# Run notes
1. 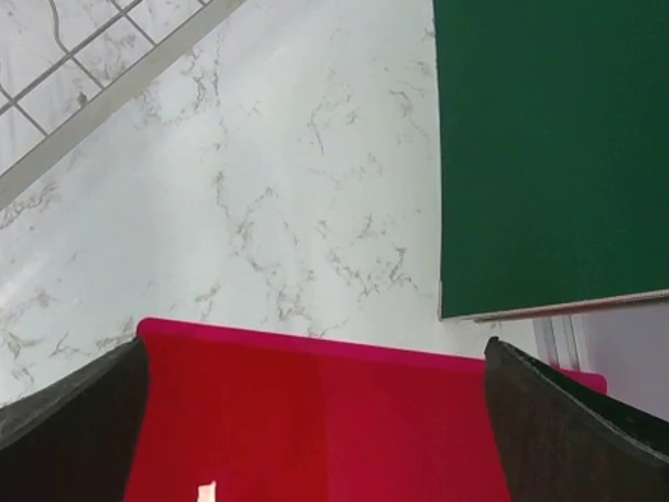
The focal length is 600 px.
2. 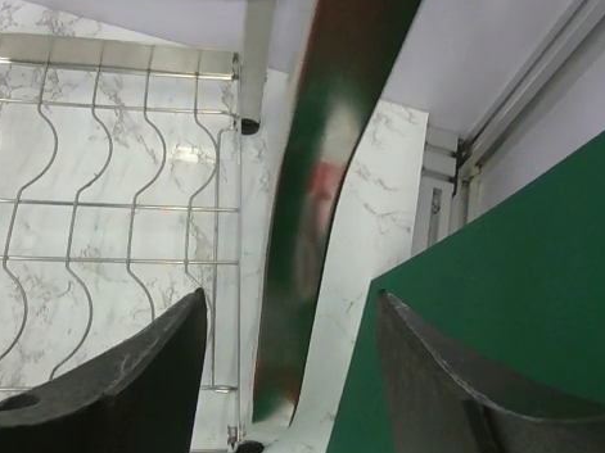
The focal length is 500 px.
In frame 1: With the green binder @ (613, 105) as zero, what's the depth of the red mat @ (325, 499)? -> Approximately 2.6 inches.
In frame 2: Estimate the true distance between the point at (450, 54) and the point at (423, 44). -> Approximately 1.0 inches.
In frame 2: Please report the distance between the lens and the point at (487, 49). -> Approximately 16.4 inches.
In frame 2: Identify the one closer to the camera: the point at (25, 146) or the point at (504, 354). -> The point at (504, 354).
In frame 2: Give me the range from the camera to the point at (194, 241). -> Approximately 15.4 inches.
